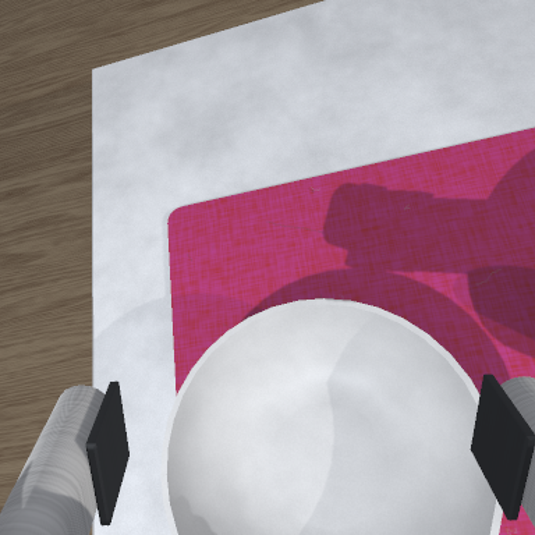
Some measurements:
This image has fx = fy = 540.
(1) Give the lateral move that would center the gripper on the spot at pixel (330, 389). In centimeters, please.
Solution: 3.1 to the right
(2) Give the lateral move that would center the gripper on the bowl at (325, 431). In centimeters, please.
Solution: 2.7 to the right
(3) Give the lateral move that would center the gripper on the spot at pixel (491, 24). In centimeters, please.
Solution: 14.6 to the right
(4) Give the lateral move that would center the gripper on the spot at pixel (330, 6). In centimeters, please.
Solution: 4.7 to the right
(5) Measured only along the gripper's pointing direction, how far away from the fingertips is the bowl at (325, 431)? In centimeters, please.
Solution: 11.2
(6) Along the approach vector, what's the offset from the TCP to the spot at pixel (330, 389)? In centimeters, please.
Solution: 12.6
